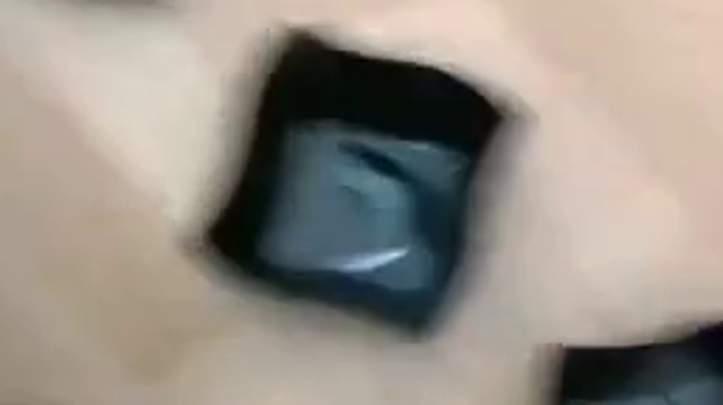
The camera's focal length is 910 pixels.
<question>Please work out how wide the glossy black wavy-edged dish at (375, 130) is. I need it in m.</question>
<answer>Approx. 0.082 m.</answer>
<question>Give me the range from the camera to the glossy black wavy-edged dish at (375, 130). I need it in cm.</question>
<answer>Approx. 32.0 cm.</answer>
